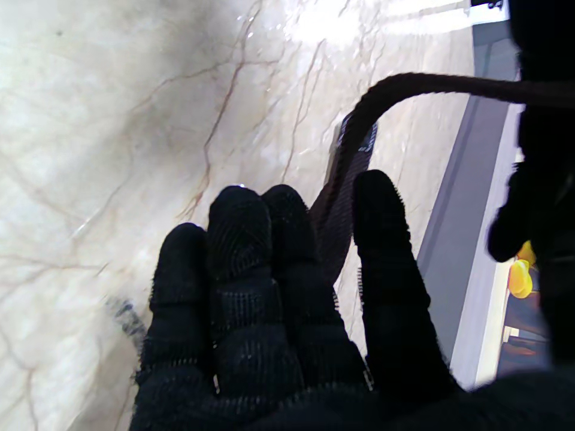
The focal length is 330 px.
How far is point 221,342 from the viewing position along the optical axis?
0.085 meters

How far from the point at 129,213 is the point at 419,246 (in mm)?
473

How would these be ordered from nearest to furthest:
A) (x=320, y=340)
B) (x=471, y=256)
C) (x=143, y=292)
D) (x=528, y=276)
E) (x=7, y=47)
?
1. (x=320, y=340)
2. (x=7, y=47)
3. (x=143, y=292)
4. (x=528, y=276)
5. (x=471, y=256)

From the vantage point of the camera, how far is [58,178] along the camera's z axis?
0.451ft

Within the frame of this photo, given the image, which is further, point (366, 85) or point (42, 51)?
point (366, 85)

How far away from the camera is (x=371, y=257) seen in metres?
0.108

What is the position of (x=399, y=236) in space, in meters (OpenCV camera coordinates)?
(0.038, 0.007, 0.107)

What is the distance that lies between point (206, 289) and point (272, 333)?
0.026 metres

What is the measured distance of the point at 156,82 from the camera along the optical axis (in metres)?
0.164

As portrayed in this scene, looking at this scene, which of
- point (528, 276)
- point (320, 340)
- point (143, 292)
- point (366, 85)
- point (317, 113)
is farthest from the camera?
point (528, 276)

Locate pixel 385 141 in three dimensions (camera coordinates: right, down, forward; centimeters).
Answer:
(11.8, -8.9, 38.1)

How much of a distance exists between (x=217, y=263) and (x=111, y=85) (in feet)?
0.352

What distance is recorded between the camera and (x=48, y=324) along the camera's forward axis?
0.454 ft

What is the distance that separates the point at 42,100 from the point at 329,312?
130mm

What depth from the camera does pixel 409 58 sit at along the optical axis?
0.424 m

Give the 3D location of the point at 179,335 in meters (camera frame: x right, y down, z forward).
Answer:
(-0.029, 0.032, 0.092)

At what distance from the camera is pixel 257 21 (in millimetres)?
210

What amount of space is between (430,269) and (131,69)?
46.6cm

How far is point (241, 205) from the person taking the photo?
0.298ft

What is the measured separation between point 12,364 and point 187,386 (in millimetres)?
92

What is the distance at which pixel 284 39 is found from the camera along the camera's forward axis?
0.758 ft

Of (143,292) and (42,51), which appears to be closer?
(42,51)

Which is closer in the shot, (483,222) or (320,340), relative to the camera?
(320,340)
